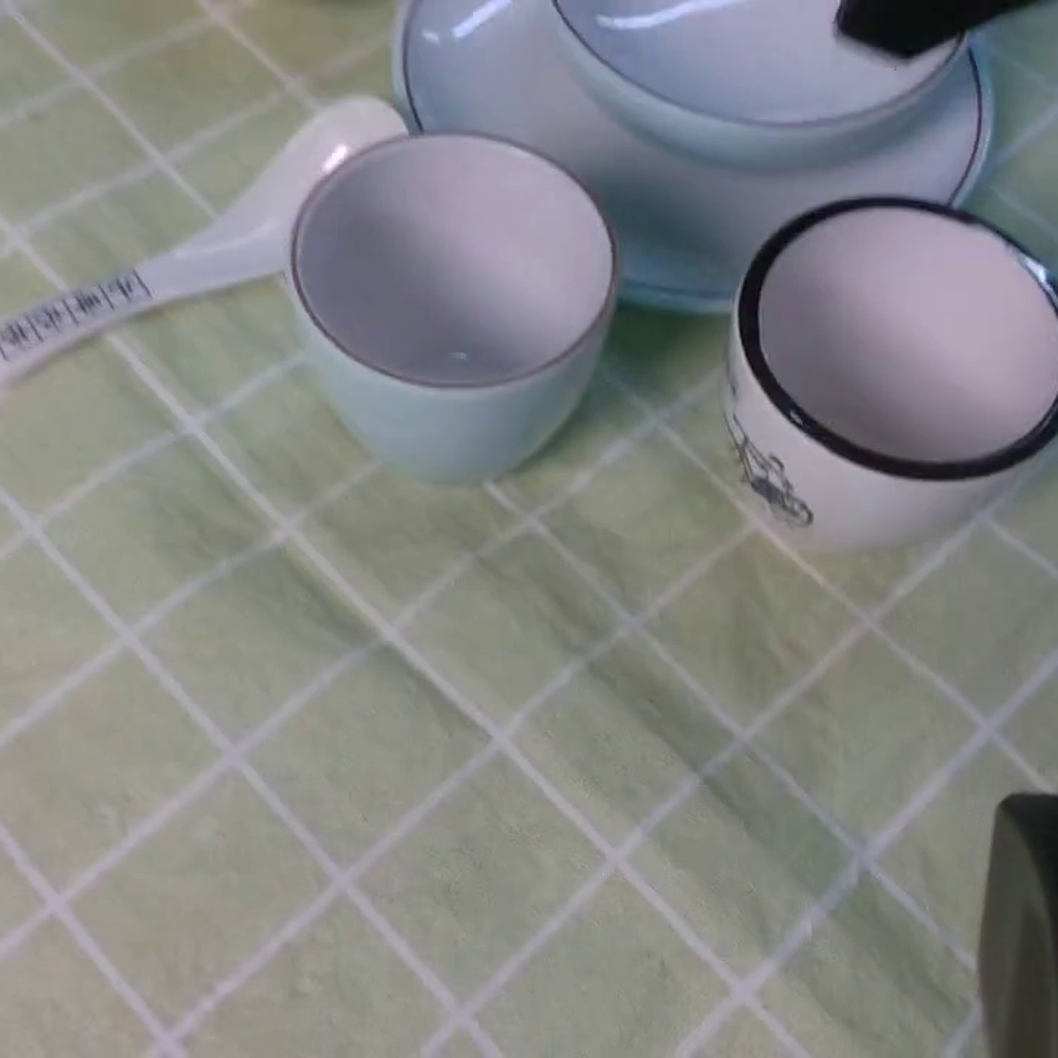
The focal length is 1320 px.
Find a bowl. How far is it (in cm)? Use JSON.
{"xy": [738, 78], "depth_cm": 41.9}
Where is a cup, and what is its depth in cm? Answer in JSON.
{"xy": [901, 335], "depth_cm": 32.7}
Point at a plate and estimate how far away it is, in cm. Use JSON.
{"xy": [482, 78], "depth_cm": 40.3}
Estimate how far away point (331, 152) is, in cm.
37.0
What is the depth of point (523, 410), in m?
0.301
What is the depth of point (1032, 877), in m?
0.103
